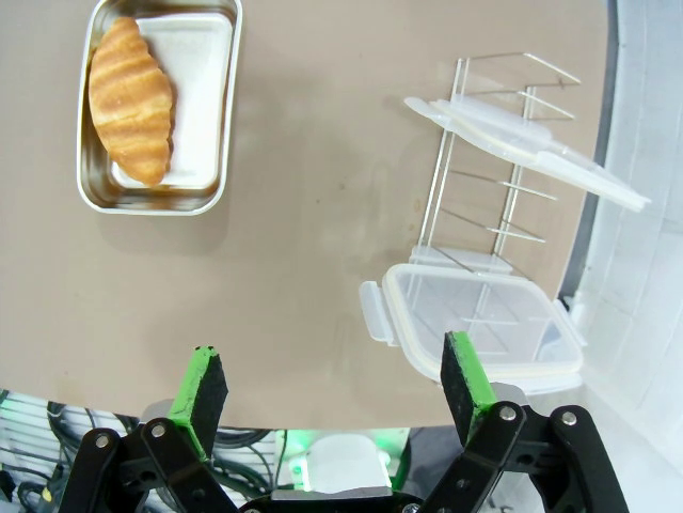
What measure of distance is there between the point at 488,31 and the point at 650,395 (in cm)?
139.0

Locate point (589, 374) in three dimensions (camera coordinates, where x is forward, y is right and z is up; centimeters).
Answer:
(134.6, 103.1, -46.0)

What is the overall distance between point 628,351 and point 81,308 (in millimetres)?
1620

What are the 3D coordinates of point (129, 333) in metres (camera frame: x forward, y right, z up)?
(0.365, -0.225, -0.074)

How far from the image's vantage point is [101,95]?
0.756ft

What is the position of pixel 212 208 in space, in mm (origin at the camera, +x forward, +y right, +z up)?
(341, -118, 50)

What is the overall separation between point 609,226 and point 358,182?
144.0 centimetres

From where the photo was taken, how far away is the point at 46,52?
252 mm

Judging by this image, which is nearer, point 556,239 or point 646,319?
point 556,239

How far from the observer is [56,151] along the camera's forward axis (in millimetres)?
289

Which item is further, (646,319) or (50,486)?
(646,319)

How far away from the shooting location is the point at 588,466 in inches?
2.72

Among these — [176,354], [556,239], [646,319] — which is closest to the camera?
[176,354]

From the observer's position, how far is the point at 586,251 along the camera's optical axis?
144.4cm

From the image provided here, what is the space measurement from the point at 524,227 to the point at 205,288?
1.149 ft

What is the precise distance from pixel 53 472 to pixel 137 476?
91.2 cm

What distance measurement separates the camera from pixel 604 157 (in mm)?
1334

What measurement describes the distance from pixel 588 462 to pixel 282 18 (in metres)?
0.362

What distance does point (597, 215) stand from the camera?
1.384 meters

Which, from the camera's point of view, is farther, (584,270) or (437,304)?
(584,270)

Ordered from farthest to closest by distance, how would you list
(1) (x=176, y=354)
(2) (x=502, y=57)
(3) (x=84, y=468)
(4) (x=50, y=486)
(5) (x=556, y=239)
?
(4) (x=50, y=486) > (5) (x=556, y=239) > (1) (x=176, y=354) > (2) (x=502, y=57) > (3) (x=84, y=468)

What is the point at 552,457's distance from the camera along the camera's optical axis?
0.085 m

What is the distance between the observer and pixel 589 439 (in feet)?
0.253
